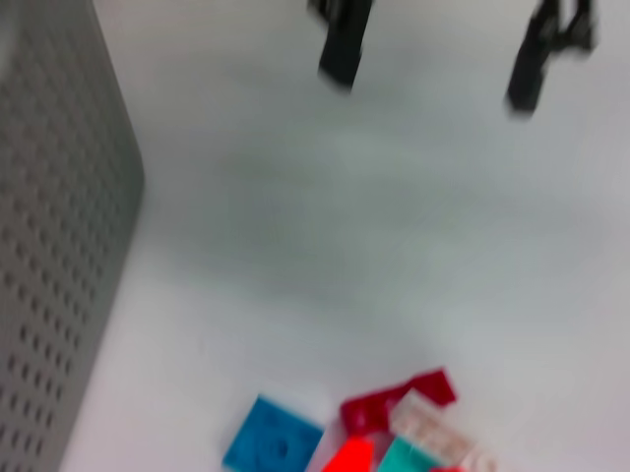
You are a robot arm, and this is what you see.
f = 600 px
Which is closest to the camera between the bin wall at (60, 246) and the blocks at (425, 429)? The bin wall is the nearer one.
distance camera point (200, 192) 31.5 cm or so.
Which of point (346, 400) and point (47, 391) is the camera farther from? point (346, 400)
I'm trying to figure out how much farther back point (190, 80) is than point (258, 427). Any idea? By about 10.4 cm.
